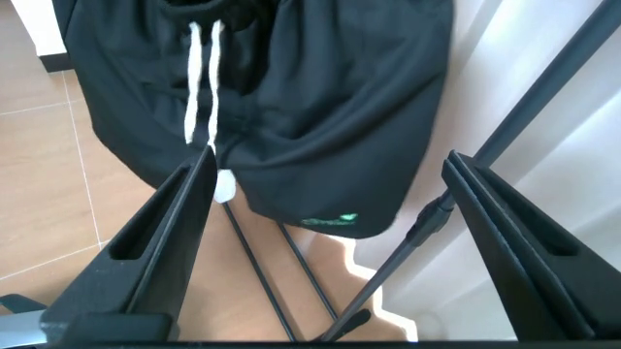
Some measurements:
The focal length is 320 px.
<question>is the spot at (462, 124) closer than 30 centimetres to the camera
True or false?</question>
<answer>False.</answer>
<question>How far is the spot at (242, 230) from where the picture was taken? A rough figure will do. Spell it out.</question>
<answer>One hundred twenty-two centimetres.</answer>
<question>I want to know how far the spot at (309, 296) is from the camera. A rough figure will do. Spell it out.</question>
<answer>One hundred eleven centimetres.</answer>
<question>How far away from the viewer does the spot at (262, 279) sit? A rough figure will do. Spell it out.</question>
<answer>One hundred ten centimetres.</answer>
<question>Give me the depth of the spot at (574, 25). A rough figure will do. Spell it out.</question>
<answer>Forty-six centimetres.</answer>
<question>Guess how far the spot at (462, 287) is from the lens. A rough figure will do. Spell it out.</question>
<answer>Eighty-four centimetres.</answer>
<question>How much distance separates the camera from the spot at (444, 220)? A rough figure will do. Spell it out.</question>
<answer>Forty-two centimetres.</answer>
